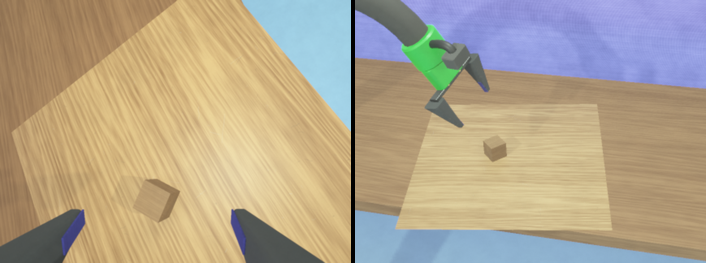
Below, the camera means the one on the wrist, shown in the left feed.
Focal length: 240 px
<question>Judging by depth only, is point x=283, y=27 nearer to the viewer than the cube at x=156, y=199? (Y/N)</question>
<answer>N</answer>
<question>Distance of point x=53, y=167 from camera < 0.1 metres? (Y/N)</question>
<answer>N</answer>
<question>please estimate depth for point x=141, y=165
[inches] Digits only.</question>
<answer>11.9</answer>
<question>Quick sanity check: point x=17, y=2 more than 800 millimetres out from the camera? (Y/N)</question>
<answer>N</answer>
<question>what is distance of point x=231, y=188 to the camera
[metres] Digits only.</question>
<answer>0.262</answer>
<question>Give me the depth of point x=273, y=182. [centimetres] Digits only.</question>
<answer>24.9</answer>
